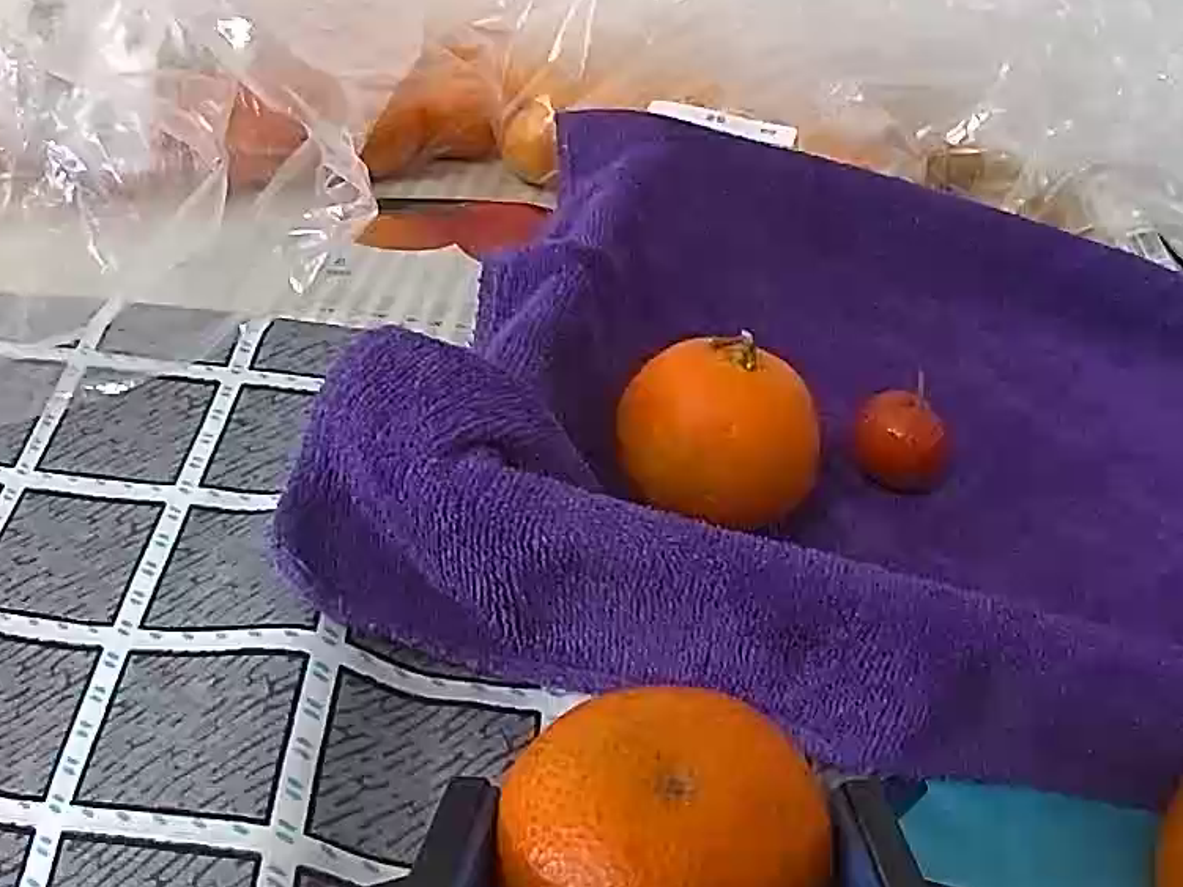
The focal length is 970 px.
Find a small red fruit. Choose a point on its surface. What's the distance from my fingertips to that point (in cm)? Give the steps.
Where the fingertips would meet: pixel (663, 811), depth ≈ 13.1 cm
Small red fruit: pixel (901, 438), depth ≈ 21.9 cm
Ahead = object depth - fingertip depth = 21.9 - 13.1 = 8.8 cm
Right of the fingertips ≈ 5.5 cm
Down from the fingertips ≈ -6.3 cm
Straight-line distance = sqrt(ahead^2 + right^2 + down^2) = sqrt(8.8^2 + 5.5^2 + (-6.3)^2) = 12.1 cm
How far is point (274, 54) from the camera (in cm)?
26.1
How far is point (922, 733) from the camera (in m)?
0.162
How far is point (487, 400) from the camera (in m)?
0.161
